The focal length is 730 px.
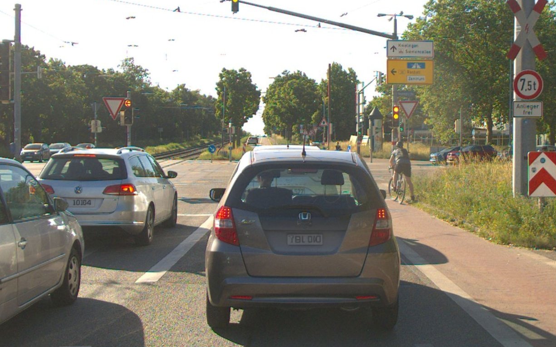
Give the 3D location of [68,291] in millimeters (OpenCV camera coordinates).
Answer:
(-2021, 1088, 7257)

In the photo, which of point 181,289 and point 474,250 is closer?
point 181,289

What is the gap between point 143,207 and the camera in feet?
37.2

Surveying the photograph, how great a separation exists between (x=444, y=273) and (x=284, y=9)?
19.8m

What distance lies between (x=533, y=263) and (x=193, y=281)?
186 inches

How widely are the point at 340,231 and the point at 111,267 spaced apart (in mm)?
4609

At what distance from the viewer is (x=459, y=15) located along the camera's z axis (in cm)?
7324

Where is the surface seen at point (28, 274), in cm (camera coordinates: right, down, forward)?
(-196, 76, 592)

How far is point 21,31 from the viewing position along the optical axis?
46.8ft

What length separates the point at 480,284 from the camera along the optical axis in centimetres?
853

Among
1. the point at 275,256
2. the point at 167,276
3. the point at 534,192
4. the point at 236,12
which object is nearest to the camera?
the point at 275,256

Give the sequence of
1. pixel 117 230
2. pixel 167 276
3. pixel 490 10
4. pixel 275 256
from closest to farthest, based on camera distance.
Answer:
pixel 275 256, pixel 167 276, pixel 117 230, pixel 490 10

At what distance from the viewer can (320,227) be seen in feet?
19.7

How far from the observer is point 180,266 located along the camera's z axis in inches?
380

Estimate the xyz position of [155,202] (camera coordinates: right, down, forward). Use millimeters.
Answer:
(-2013, 455, 12227)

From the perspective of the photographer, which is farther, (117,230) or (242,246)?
(117,230)

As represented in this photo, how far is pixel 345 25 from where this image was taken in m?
28.8

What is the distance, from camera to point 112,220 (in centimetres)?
1092

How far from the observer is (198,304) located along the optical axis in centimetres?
741

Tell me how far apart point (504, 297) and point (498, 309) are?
0.56m

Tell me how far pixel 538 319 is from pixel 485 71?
75505mm

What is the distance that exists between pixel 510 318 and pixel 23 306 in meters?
4.27
